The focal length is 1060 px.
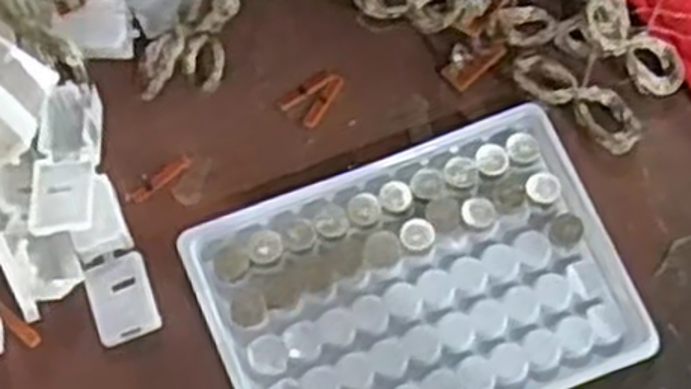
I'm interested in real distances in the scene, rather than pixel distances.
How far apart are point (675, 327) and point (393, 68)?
0.131 metres

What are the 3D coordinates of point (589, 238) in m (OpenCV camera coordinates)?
(0.081, 0.015, 0.348)

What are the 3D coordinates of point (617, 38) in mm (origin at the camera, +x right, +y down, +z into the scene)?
(93, -53, 365)

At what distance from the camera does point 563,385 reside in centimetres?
33.4

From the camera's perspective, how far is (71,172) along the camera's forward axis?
349 millimetres

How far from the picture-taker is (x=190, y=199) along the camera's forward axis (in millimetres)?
359

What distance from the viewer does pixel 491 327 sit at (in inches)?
13.33

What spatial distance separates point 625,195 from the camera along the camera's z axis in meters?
0.360

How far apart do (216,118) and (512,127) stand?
0.101 meters

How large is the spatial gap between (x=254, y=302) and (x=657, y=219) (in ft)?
0.454

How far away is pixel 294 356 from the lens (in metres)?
0.335

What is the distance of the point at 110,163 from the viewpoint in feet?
1.189

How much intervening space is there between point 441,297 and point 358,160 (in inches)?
2.23

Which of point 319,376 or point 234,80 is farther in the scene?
point 234,80

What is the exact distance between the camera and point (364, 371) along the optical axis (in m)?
0.334

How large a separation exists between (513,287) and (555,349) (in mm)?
25

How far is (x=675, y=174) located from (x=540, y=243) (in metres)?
0.056

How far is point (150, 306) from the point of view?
33.8 centimetres

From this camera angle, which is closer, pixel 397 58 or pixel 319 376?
pixel 319 376

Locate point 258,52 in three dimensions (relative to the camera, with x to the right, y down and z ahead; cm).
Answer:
(-3.0, -5.0, 37.8)
